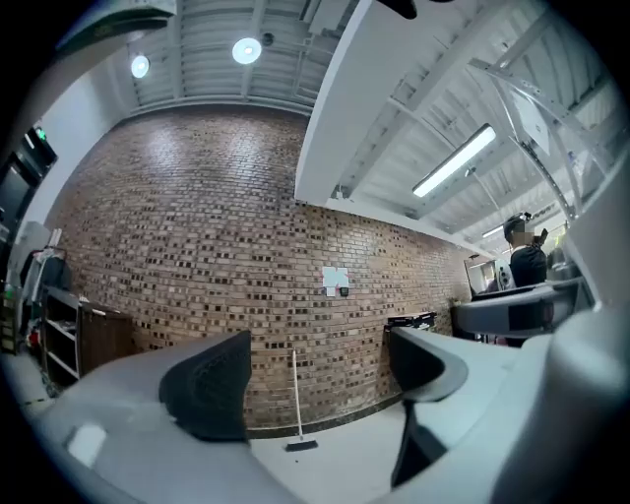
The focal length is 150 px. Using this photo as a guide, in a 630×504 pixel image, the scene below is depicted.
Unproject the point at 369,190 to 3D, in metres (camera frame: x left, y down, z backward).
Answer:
(-0.764, -1.006, -2.074)

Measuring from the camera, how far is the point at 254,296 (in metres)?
1.217

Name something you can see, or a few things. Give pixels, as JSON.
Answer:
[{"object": "tube light", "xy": [454, 162]}]

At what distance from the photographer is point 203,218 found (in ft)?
4.185

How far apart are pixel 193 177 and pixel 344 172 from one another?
6.256ft

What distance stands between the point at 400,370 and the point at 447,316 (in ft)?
9.758

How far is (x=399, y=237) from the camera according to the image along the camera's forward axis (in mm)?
2079

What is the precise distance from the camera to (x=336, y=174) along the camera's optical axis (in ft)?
4.501

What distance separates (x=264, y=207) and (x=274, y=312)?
109.9 cm

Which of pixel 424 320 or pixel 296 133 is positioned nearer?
pixel 424 320

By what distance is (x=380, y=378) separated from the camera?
1.287 m

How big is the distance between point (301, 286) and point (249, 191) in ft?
4.036

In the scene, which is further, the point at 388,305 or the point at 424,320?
the point at 388,305

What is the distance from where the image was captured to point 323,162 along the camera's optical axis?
124.9cm

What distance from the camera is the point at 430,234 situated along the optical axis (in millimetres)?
2462

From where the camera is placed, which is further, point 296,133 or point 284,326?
point 296,133

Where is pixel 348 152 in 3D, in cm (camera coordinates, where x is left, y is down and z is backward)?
(-26.3, -92.4, -113.7)

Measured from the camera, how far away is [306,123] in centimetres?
249.9
